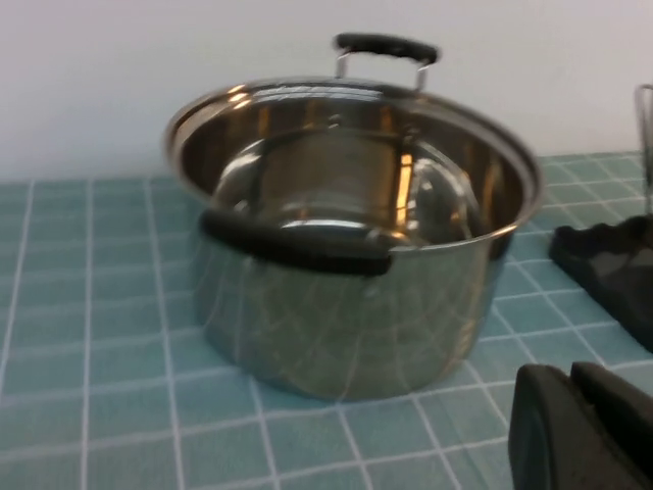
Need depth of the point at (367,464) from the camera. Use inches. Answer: 13.8 in
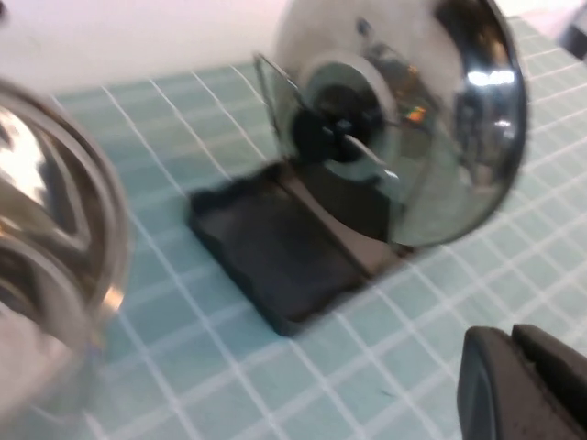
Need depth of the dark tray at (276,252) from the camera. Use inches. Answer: 18.7 in
